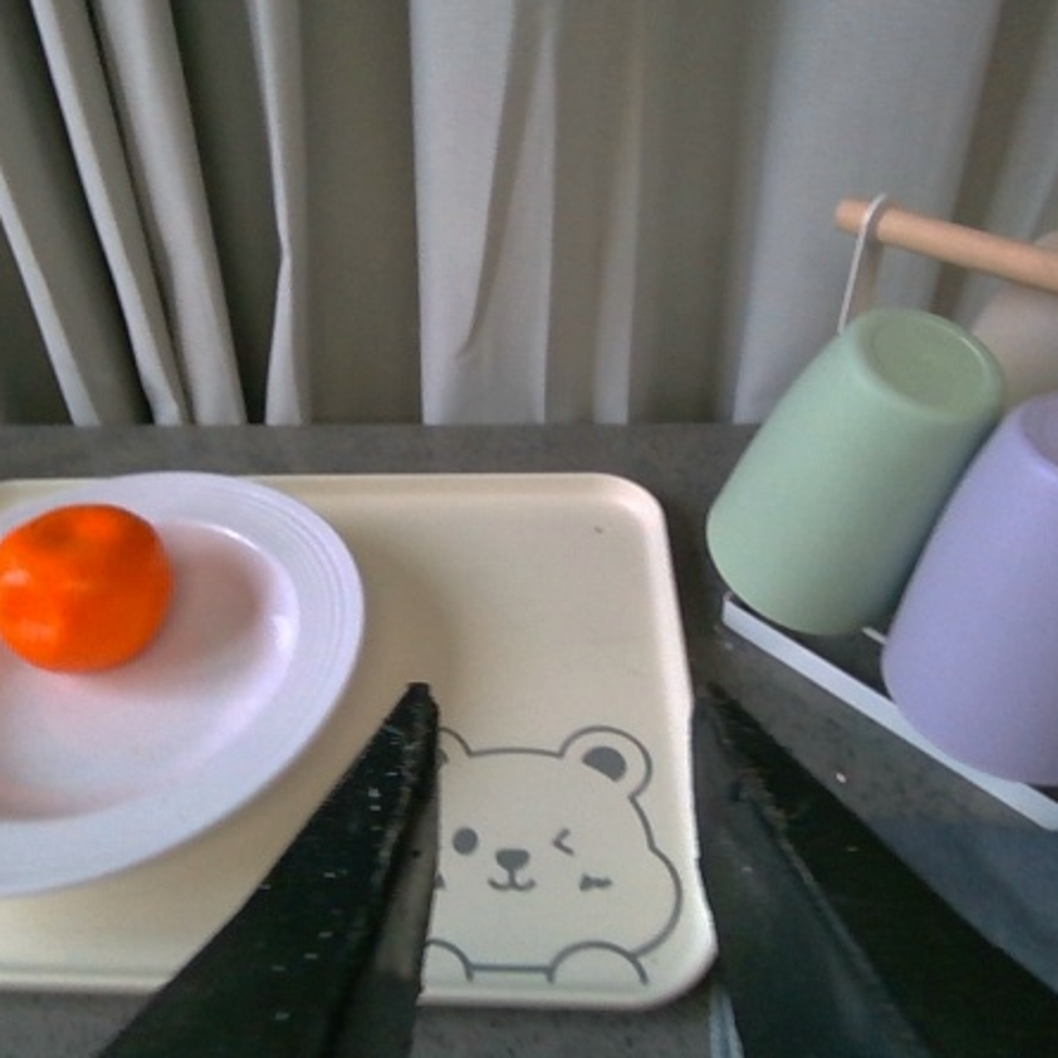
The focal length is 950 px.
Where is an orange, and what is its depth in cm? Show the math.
Location: (77, 581)
Opposite edges: (79, 505), (79, 671)
Span in the image = 671 - 505 = 166 px
Actual span: about 7.0 cm
Distance from the camera = focal length * actual span / span in the image = 950 * 7.0 / 166 = 40.1 cm
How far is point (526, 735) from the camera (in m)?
0.379
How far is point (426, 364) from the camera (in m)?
0.543
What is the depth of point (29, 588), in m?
0.378
